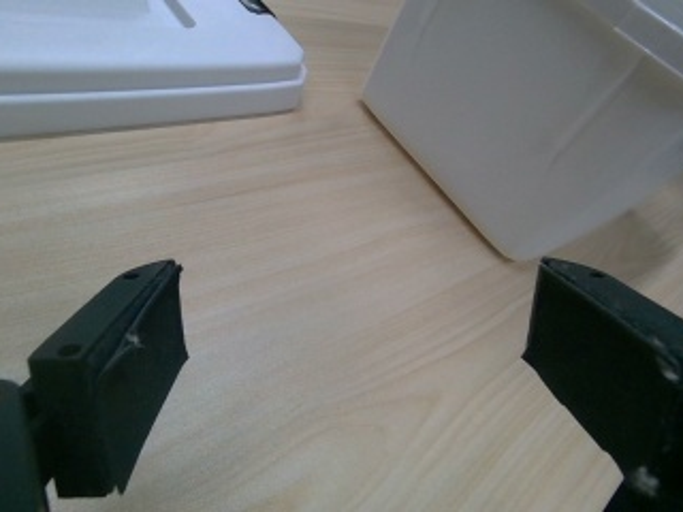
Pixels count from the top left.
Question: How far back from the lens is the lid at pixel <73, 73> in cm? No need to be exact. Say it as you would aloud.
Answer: Twenty-one centimetres

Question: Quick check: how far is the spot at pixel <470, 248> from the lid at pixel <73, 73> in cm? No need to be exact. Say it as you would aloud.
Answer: Twenty-four centimetres

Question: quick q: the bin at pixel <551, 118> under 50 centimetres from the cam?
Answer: Yes

